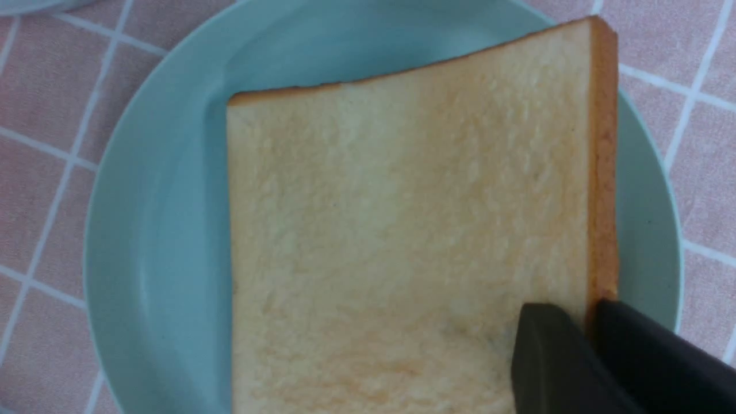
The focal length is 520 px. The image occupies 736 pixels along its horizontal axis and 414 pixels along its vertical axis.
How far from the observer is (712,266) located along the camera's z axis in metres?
0.187

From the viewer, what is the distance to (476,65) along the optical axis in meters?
0.127

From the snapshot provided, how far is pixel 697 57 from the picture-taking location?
19.6 cm

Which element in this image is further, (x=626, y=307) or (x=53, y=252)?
(x=53, y=252)

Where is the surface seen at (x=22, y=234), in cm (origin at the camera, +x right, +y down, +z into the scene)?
(-14.2, 0.9, 21.3)

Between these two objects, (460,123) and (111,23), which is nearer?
(460,123)

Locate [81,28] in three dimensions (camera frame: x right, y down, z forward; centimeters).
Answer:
(-12.0, -7.6, 21.6)

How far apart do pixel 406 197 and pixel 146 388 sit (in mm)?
123

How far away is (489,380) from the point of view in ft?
0.413

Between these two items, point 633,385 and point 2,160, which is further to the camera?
point 2,160

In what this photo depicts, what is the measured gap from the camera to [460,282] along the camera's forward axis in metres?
0.131

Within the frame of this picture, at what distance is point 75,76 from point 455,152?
17.0cm

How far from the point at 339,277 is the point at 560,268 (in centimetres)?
6.2

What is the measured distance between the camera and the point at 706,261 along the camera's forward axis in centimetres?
18.7

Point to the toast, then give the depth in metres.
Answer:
[402, 230], 0.141 metres

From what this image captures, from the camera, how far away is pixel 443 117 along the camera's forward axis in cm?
13.2

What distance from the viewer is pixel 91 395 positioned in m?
0.199

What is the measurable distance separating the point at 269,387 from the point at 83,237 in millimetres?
110
